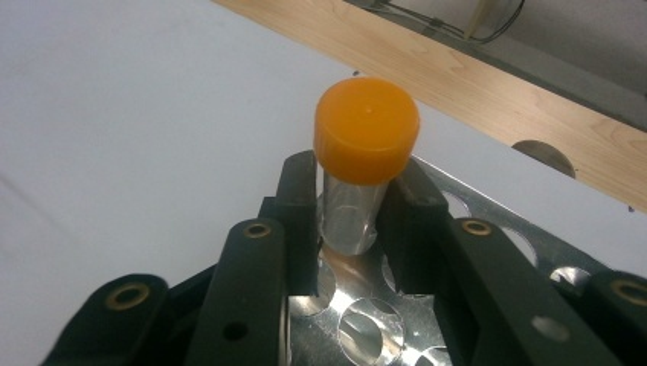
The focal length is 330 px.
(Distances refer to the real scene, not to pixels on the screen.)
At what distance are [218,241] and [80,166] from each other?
102mm

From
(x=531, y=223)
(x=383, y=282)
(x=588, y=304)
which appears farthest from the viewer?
(x=531, y=223)

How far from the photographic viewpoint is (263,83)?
24.3cm

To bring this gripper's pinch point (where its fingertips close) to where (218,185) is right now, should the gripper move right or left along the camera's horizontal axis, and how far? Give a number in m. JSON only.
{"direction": "left", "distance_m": 0.071}

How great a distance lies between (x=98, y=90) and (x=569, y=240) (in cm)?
32.3

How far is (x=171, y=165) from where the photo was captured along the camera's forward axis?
204 mm

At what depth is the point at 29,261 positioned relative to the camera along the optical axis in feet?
0.563

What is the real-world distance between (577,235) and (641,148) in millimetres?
130

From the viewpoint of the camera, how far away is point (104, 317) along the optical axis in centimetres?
5.4

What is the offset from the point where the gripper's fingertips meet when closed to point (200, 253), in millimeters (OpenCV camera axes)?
(-75, 32, 65)

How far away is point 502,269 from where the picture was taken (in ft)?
0.201

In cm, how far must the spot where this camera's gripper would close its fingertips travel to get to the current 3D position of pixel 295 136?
11.7

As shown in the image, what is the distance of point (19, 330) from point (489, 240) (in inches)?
8.12

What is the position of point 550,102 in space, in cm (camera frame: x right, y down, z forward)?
(19.3, -6.8, 28.1)

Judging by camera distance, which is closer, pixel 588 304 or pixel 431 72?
pixel 588 304

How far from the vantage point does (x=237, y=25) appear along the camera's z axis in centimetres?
27.6

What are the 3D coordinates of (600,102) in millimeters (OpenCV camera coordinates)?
(1061, -306, 1259)

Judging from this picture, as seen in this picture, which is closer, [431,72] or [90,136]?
[90,136]

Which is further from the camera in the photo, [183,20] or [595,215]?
[183,20]

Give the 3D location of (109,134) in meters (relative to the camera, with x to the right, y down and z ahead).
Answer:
(-0.139, -0.031, 0.214)

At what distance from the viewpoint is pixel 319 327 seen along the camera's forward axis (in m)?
0.152

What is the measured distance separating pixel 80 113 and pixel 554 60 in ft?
5.488

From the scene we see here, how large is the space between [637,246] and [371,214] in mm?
207

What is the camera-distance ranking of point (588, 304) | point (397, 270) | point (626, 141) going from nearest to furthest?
1. point (588, 304)
2. point (397, 270)
3. point (626, 141)

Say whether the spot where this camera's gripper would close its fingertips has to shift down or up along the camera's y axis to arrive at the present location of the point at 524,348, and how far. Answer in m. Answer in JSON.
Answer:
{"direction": "down", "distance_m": 0.016}

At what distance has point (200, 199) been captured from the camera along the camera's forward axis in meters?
0.194

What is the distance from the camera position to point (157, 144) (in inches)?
8.35
